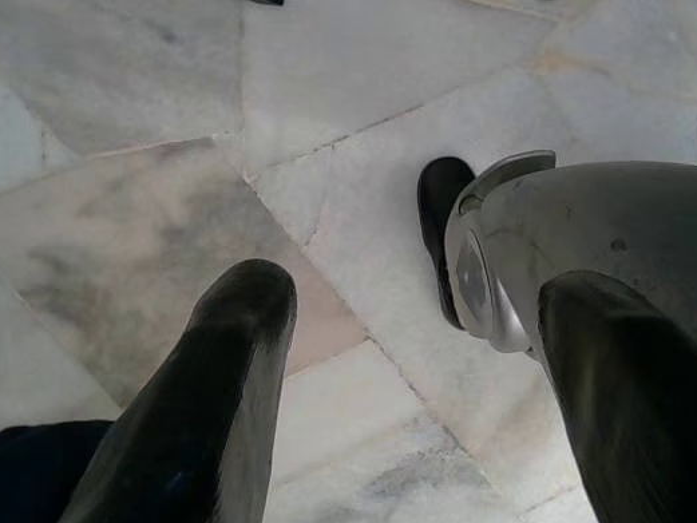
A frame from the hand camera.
Prompt: How much distance separates the camera from the spot at pixel [39, 43], in cm?
Response: Approximately 60.4 cm.

Prompt: What's the distance between the spot at pixel [444, 16] and the spot at pixel [535, 431], in cm?
Response: Approximately 46.5 cm.

Prompt: How far from the camera would you say the spot at pixel [444, 16] is, in cm?
Response: Approximately 55.7 cm.

Prompt: What's farther from the viewpoint: the spot at pixel [554, 20] or the spot at pixel [71, 317]?
Response: The spot at pixel [71, 317].

Prompt: what is distance of the spot at pixel [535, 431] to the camera
Answer in cm.
Response: Approximately 60.9 cm.

Prompt: Length of the straight line joining the spot at pixel [39, 43] and the spot at pixel [103, 392], in cm?
Response: Approximately 39.9 cm.

Prompt: Not the pixel distance, the real one: how far is the spot at pixel [127, 415] from the spot at pixel [554, 20], in cm?
Response: Approximately 60.7 cm.

